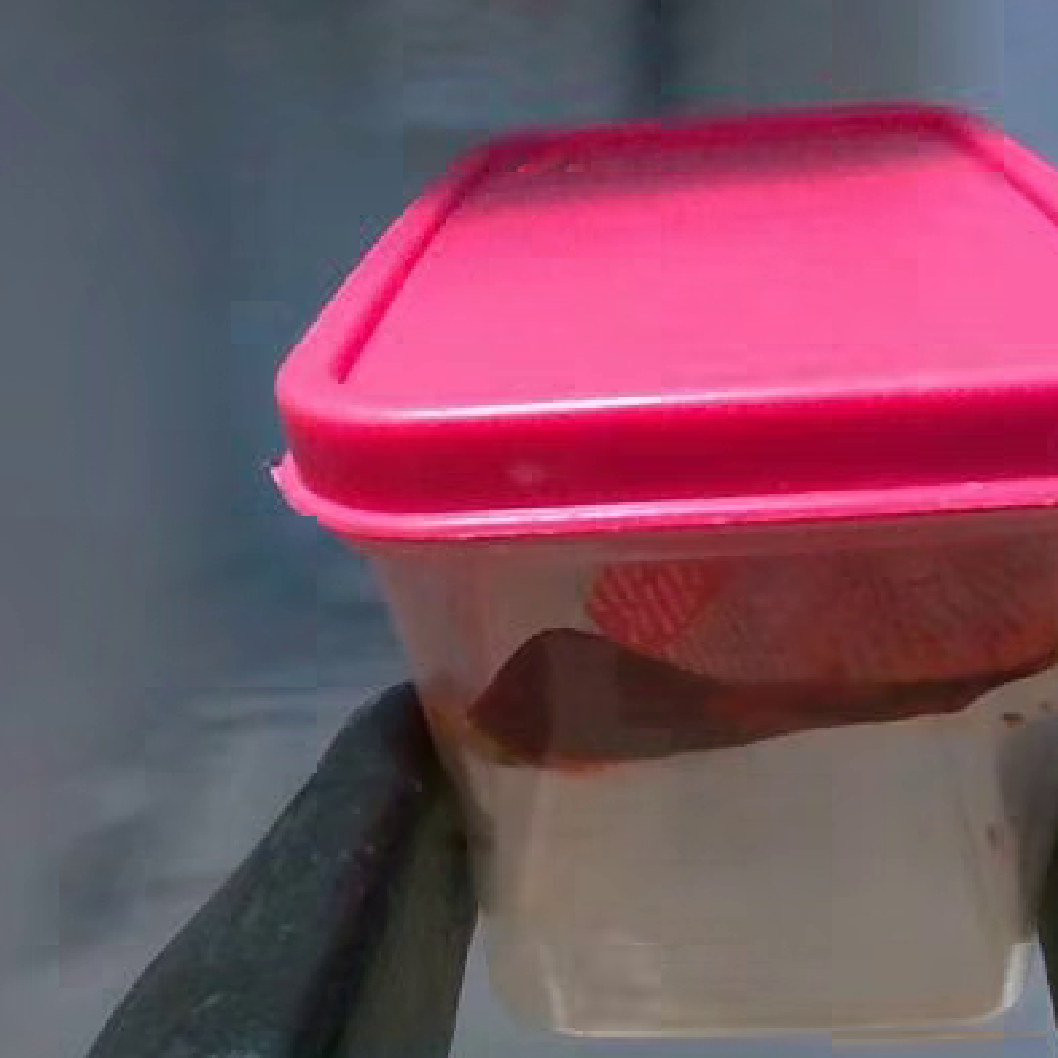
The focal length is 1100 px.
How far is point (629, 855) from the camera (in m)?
0.09
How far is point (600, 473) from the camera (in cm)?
6.4
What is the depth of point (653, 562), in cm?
7.0
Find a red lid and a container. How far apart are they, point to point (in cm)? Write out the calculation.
Red lid: at (825, 315), depth ≈ 7.3 cm
Container: at (747, 449), depth ≈ 6.3 cm
Gap across the image ≈ 1.2 cm
Depth gap = 7.3 − 6.3 = 1.0 cm
Distance = √(gap across the image² + depth gap²) = √(1.2² + 1.0²) = 1.6 cm
